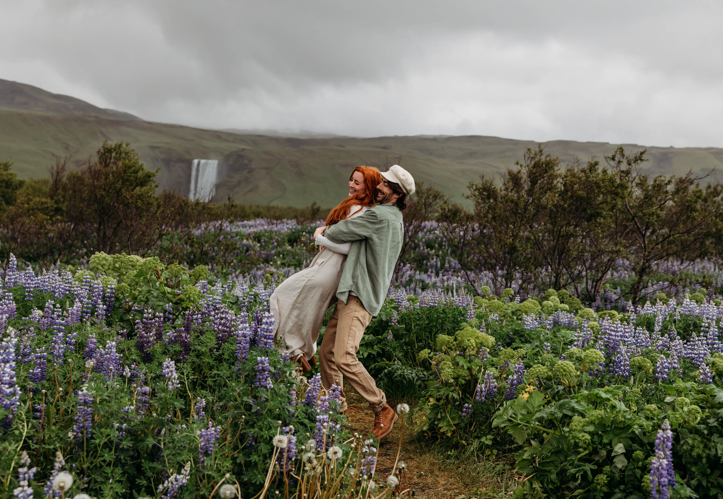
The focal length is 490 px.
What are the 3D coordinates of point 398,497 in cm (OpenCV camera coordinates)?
(24, 157, 312)

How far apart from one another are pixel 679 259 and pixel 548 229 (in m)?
6.25

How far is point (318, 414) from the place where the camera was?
2.74 m

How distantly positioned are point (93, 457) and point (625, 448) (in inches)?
109

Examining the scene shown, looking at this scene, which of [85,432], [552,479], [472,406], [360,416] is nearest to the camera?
[85,432]

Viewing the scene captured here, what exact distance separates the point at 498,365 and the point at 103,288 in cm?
360

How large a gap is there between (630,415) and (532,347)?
1.61 m

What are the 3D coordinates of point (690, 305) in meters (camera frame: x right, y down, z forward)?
(4.10, 0.69, 6.16)

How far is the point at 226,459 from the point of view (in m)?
2.41

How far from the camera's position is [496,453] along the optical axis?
3717 mm

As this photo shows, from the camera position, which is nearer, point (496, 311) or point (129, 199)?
point (496, 311)

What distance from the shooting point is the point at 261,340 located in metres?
2.83

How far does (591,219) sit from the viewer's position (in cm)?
863

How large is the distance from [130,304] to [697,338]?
16.9ft

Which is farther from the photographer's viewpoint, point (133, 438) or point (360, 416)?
point (360, 416)

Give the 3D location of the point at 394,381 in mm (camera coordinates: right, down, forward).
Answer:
(330, 1330, 5000)

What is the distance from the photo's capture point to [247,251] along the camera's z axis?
12.9 metres

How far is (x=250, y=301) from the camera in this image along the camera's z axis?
5.36 metres

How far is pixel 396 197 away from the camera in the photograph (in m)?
3.88

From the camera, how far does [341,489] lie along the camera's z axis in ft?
8.84

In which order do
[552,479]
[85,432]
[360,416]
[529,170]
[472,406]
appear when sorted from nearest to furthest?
[85,432] → [552,479] → [472,406] → [360,416] → [529,170]

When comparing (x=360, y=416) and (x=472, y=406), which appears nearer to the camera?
(x=472, y=406)

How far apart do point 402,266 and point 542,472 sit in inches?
335
